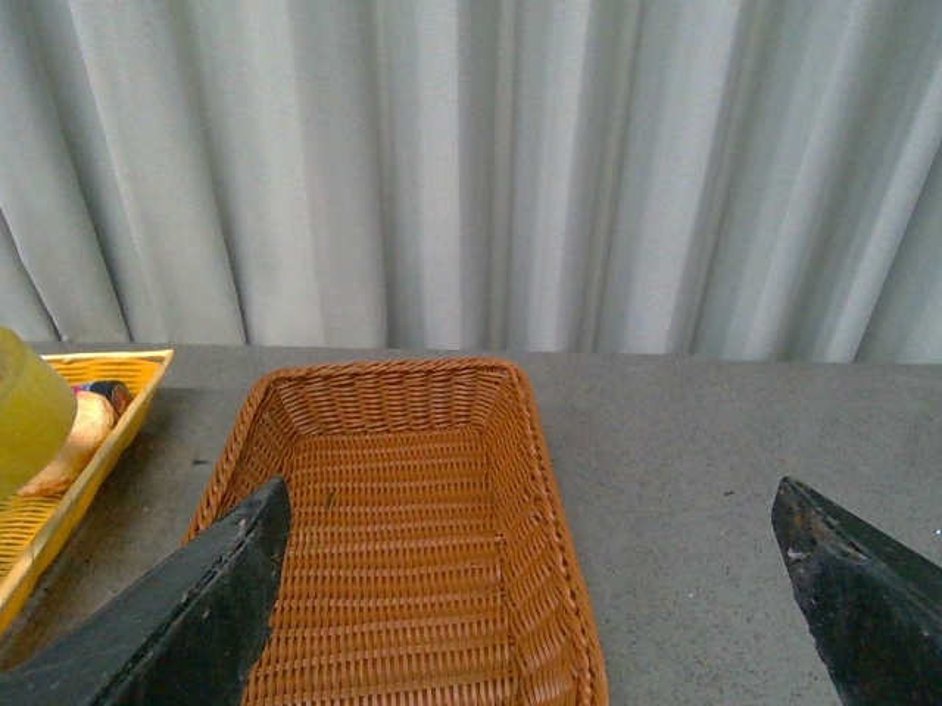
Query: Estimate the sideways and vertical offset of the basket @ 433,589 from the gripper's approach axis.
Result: left 3.4 centimeters / down 26.0 centimeters
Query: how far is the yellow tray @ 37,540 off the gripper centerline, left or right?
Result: left 29.2 centimeters
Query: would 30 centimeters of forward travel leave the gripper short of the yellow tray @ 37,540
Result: nope
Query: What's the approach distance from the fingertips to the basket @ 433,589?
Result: approx. 18.7 centimeters
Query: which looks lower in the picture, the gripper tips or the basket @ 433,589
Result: the basket @ 433,589
